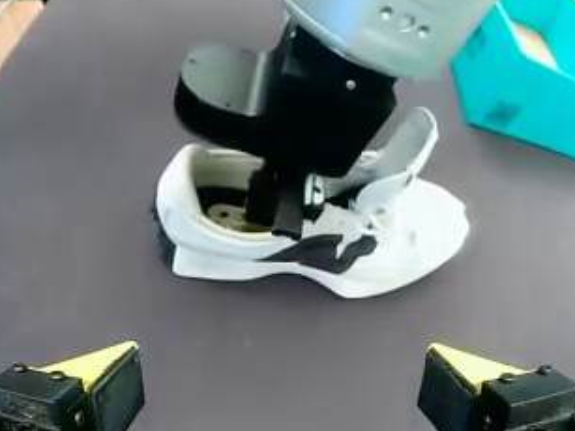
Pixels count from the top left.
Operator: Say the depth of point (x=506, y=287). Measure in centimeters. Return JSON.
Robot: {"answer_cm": 39.5}
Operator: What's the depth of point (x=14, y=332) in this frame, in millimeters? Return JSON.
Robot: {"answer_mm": 284}
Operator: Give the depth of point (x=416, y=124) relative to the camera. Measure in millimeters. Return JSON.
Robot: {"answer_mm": 263}
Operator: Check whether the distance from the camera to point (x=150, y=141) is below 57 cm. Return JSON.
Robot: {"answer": true}
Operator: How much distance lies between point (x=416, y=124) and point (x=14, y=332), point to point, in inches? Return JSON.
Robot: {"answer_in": 15.0}
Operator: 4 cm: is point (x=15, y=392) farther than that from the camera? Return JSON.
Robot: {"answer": true}
